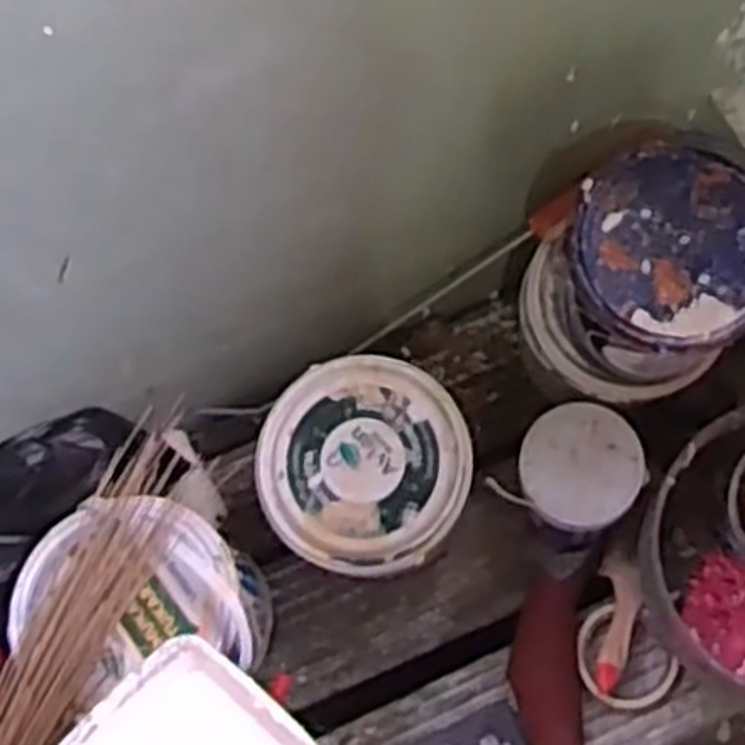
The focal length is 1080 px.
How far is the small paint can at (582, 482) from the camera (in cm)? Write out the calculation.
Edges: (582, 402), (582, 545)
Real size ~ 13.1 cm
Size in pixels = 545 - 402 = 143 px
Distance from the camera = focal length * real size / size in pixels = 1080 * 13.1 / 143 = 98.9 cm
